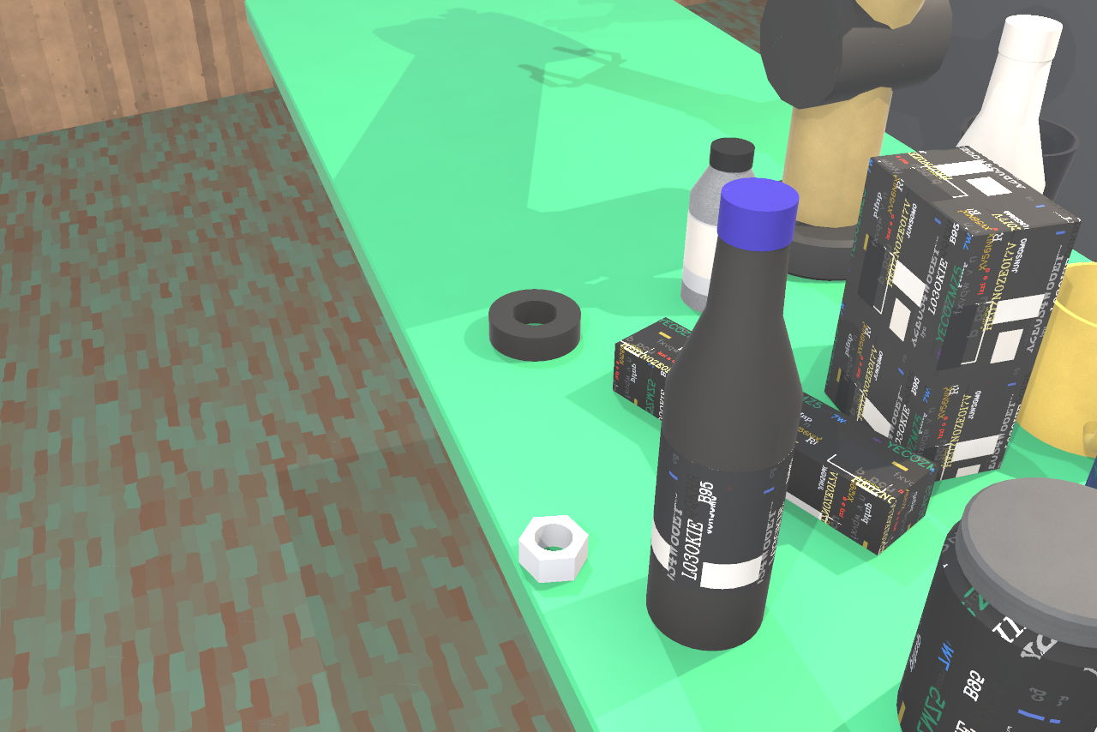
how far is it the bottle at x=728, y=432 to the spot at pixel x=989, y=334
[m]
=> 0.208 m.
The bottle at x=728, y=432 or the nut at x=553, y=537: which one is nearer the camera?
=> The bottle.
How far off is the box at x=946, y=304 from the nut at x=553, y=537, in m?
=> 0.240 m.
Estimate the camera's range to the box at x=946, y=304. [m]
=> 0.552 m.
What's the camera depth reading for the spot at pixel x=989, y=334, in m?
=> 0.566 m.
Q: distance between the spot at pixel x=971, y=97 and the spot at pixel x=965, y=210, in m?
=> 0.879 m.
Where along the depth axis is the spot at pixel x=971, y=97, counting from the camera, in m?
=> 1.325 m.
